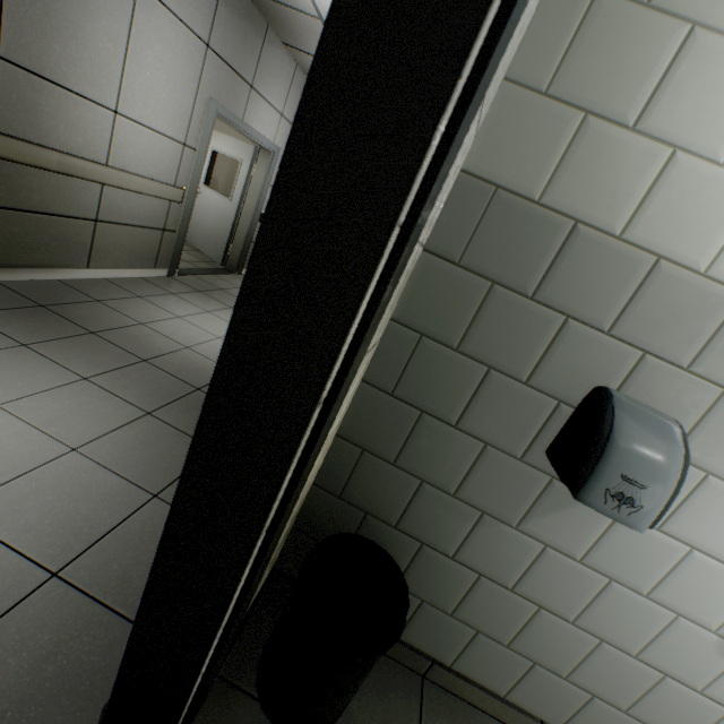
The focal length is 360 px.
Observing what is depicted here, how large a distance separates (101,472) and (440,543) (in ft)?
5.51

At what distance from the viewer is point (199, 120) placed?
4.19m

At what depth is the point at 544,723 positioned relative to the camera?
4.98 ft

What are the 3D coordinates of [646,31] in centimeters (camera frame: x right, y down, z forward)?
(73, -85, 93)

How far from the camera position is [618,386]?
1.15 metres

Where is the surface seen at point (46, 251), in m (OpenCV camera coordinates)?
(-2.87, -1.00, 3.29)

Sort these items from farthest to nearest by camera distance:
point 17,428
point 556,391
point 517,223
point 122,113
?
point 122,113 > point 17,428 > point 556,391 > point 517,223

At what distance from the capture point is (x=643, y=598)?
4.26 feet

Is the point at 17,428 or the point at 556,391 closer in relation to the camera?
the point at 556,391

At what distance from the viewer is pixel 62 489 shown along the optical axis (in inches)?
65.6

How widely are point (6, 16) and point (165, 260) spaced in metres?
2.55

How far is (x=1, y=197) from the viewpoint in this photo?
9.17 feet

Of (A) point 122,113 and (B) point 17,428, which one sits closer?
(B) point 17,428

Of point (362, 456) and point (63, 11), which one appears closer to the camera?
point (362, 456)

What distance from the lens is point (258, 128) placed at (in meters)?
5.21

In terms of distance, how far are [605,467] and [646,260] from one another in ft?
1.99

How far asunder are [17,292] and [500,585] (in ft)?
13.1

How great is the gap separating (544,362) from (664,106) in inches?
29.1

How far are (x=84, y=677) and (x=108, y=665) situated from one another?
0.21 ft

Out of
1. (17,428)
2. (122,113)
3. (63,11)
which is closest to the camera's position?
(17,428)

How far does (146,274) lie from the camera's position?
177 inches

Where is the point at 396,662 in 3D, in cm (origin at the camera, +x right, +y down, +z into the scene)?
(15, 132, 159)

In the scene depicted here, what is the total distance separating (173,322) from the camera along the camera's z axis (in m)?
3.68
